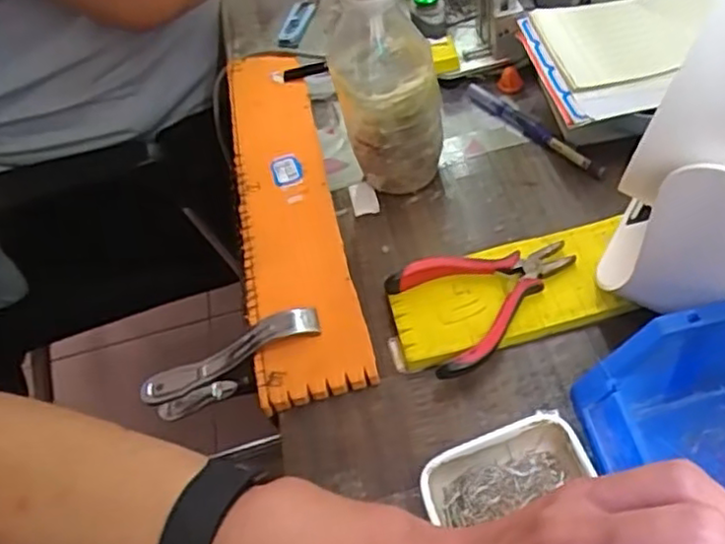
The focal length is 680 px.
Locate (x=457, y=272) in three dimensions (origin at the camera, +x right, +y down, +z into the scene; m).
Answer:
(0.061, 0.000, 0.426)

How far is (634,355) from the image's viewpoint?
1.048 feet

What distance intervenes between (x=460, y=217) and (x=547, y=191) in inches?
2.72

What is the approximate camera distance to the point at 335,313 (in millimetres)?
433

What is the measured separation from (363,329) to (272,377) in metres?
0.061

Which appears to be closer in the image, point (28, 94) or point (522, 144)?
point (522, 144)

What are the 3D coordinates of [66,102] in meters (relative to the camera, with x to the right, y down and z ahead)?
(-0.274, -0.160, 0.661)

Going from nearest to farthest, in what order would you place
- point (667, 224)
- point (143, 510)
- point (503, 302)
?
point (143, 510), point (667, 224), point (503, 302)

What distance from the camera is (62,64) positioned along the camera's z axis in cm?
63.1

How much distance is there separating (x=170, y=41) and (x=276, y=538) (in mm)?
529

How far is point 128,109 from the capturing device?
2.246ft

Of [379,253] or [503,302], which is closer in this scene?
[503,302]

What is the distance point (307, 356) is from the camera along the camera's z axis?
1.370 feet

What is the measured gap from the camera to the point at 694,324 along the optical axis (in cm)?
30.5

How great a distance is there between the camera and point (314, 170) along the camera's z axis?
520 mm

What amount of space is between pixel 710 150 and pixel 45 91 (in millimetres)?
589

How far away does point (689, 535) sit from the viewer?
0.159 m

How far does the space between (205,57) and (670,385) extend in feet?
1.878

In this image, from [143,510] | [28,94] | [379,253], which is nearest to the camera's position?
[143,510]

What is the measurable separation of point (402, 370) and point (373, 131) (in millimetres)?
160

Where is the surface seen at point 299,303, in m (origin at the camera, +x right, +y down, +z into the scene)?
(-0.038, 0.019, 0.439)

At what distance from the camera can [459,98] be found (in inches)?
22.26

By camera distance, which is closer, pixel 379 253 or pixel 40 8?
pixel 379 253
